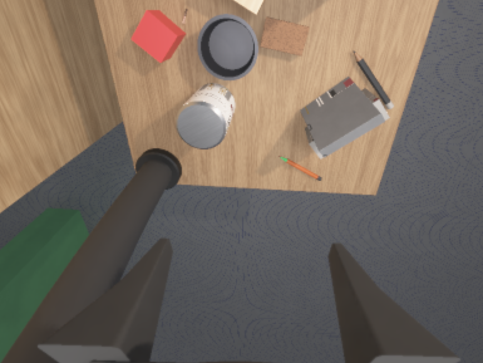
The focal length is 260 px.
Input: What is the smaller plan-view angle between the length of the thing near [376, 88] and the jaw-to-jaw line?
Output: Around 47 degrees.
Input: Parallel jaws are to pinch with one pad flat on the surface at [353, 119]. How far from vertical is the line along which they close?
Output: Around 74 degrees.
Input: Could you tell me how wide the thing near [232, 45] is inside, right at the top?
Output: Around 3.1 inches.
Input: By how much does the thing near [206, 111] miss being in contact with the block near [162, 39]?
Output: Around 2.5 inches.
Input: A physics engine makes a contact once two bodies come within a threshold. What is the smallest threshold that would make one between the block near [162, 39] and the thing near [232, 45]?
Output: Around 1.1 inches.
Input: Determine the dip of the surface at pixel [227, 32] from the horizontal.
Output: Around 0 degrees.
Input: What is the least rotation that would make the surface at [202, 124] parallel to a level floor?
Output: Around 0 degrees.
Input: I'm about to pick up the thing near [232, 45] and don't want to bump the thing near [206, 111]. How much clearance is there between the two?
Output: Around 0.8 inches.
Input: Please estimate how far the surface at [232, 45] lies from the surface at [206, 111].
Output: Around 5.0 inches.
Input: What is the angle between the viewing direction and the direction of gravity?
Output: Around 35 degrees.
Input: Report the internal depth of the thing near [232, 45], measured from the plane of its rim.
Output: Around 1.5 inches.
